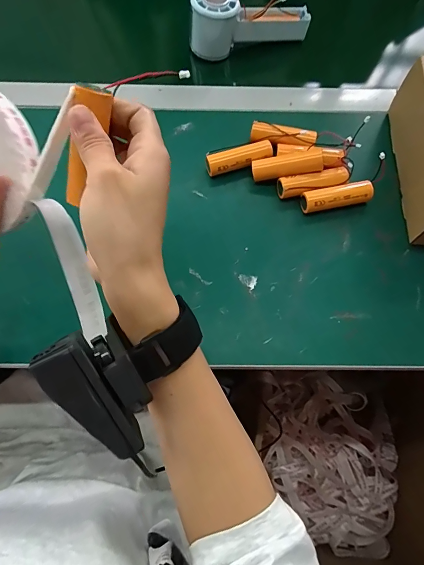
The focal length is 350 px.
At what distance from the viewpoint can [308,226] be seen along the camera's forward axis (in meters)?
0.364

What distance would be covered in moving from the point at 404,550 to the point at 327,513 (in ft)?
0.494

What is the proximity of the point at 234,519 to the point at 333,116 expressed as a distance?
41.9cm

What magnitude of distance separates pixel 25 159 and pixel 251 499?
0.263 meters

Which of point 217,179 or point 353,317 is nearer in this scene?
point 353,317

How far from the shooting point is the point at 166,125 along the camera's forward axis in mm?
403

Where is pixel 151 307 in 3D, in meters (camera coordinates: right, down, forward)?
(-0.033, 0.014, 0.193)

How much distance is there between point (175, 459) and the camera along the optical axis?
0.224 metres

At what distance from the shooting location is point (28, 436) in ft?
1.344

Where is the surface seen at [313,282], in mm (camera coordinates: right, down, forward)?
(99, 0, 342)

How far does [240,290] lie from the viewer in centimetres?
33.8

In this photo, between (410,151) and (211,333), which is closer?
(211,333)

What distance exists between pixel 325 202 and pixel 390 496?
751 mm

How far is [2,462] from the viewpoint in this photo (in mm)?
399

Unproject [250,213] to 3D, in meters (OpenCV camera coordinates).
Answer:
(0.041, -0.073, 0.370)

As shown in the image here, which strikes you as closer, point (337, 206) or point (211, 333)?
point (211, 333)

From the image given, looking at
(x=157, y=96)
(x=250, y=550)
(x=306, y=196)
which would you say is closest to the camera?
(x=250, y=550)

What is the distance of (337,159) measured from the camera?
0.361 meters

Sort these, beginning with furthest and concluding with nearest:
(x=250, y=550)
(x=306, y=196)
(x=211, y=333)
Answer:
(x=306, y=196)
(x=211, y=333)
(x=250, y=550)

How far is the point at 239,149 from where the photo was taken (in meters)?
0.373

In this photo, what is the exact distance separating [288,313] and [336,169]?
16.1 cm

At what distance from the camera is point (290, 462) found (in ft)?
2.510

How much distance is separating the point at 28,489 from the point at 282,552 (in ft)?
0.787
